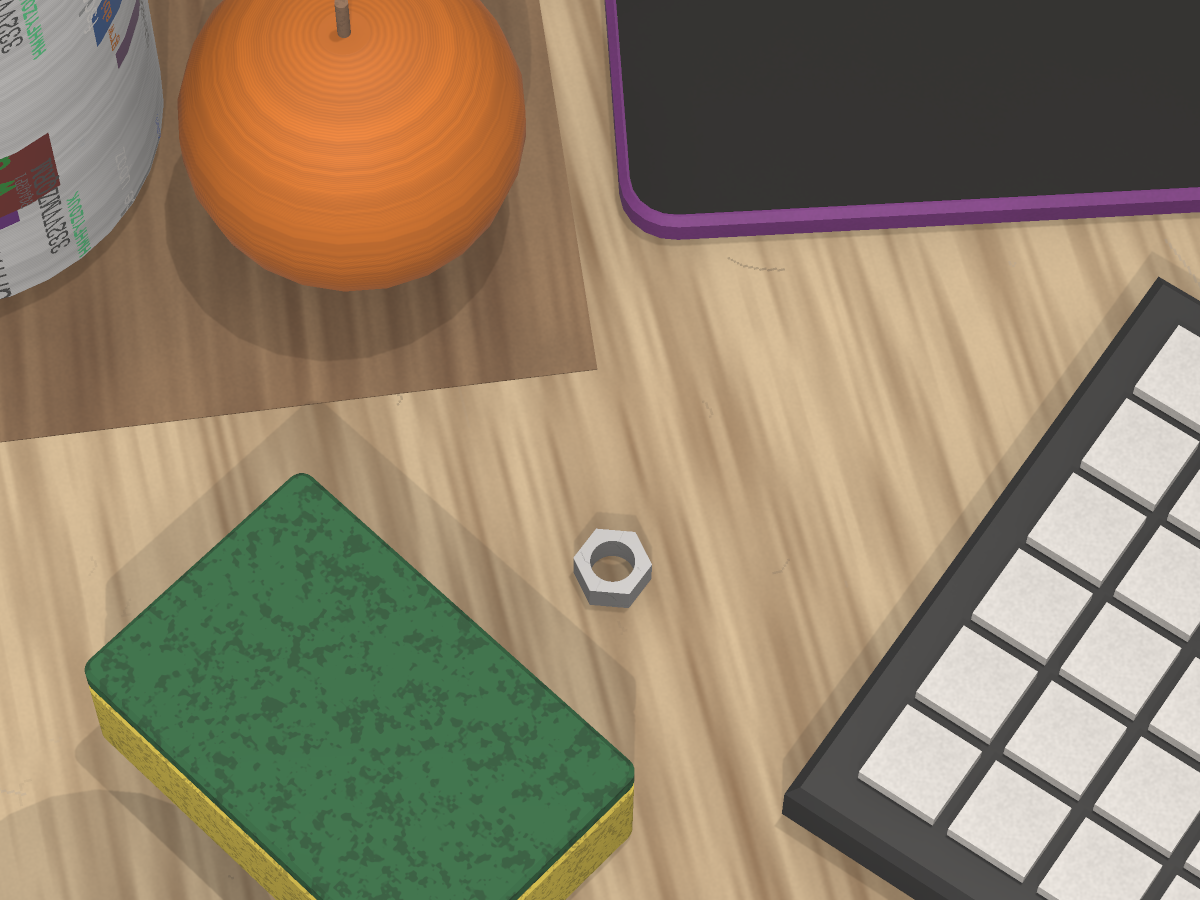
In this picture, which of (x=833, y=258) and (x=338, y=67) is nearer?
(x=338, y=67)

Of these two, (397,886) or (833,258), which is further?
(833,258)

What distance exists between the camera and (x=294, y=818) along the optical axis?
685 millimetres

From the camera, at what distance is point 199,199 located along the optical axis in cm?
74.3

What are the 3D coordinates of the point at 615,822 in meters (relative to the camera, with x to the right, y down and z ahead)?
(0.003, 0.067, 0.701)

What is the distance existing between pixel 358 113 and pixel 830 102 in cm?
10.8

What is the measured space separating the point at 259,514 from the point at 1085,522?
0.500 feet

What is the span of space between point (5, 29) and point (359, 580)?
0.12 m

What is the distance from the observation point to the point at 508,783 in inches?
27.09

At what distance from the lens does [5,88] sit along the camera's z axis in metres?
0.70

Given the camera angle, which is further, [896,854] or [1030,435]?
[1030,435]

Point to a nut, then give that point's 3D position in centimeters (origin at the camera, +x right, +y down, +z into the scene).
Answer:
(612, 547), at (0.2, 1.8, 73.9)

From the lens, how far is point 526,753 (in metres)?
0.69

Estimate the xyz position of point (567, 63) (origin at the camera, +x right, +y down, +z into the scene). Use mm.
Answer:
(-7, -78, 790)

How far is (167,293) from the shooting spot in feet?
2.51

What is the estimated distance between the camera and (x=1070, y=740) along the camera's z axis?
70.8 cm

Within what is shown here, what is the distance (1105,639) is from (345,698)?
13.9cm

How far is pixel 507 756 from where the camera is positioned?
0.69 meters
